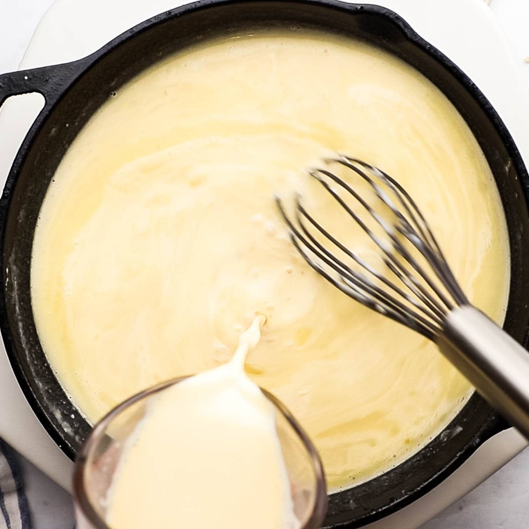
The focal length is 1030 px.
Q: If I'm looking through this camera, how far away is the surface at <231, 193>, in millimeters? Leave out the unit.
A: 564
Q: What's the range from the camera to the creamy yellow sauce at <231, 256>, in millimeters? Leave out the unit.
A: 563
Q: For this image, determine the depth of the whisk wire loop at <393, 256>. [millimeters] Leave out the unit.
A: 556
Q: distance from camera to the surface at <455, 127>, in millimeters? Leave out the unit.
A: 566
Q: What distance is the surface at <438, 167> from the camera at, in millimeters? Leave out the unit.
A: 563
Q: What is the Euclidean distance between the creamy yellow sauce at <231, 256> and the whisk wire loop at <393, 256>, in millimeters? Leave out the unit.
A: 89
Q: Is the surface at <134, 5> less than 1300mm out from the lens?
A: Yes.
